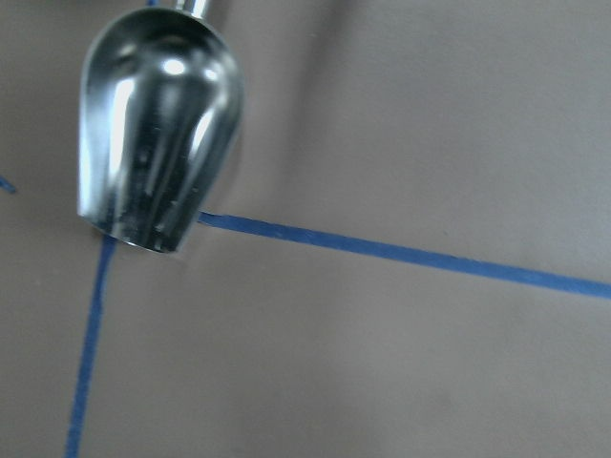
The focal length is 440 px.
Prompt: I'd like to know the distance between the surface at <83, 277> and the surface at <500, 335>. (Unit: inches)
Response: around 11.2 inches

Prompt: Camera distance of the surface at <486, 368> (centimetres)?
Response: around 29.0 centimetres

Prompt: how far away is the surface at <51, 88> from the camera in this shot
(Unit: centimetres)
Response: around 30.3 centimetres

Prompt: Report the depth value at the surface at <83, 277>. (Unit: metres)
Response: around 0.307 metres

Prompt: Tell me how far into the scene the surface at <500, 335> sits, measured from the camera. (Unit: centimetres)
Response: around 28.8 centimetres

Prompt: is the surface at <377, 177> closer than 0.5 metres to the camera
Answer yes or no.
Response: yes

